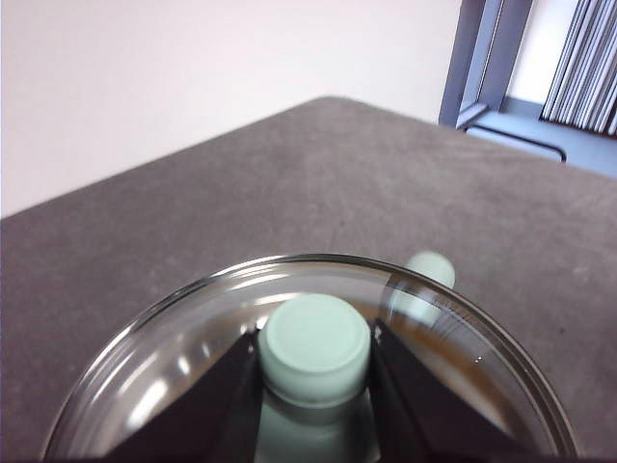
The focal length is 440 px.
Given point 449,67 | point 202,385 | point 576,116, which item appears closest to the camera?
point 202,385

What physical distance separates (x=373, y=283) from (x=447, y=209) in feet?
1.31

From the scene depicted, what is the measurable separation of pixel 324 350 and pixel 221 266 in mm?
348

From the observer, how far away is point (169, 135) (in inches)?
24.58

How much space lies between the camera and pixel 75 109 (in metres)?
0.51

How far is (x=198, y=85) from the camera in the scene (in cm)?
63.0

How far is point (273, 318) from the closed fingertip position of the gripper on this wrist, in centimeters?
1.6

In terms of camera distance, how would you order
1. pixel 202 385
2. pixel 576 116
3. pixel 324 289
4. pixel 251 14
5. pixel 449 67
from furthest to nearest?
pixel 576 116, pixel 449 67, pixel 251 14, pixel 324 289, pixel 202 385

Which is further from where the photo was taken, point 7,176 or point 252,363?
point 7,176

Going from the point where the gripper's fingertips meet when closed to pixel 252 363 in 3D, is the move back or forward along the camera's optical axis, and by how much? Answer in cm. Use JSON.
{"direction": "back", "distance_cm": 2.5}

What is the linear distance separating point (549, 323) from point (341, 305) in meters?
0.36

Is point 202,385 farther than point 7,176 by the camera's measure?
No

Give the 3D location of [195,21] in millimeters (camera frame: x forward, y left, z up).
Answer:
(588, 161, 281)

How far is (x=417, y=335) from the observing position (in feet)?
0.55

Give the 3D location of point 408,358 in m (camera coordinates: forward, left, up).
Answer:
(0.096, -0.020, -0.028)

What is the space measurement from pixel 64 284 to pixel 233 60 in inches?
16.23

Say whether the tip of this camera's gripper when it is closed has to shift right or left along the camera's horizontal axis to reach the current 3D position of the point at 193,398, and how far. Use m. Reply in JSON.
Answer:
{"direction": "left", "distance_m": 0.024}

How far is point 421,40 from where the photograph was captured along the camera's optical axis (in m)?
1.09

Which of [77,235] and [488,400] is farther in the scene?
[77,235]

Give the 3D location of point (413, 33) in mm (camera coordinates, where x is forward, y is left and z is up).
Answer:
(1043, -231, 471)

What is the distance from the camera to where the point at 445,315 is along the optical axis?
17.0 centimetres

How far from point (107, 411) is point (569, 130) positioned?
3.31 metres

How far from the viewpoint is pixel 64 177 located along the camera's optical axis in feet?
1.75

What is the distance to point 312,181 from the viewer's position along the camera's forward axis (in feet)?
1.94

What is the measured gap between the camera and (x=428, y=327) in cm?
16.8

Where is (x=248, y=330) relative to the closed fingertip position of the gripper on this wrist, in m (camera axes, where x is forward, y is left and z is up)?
(0.045, 0.027, -0.008)
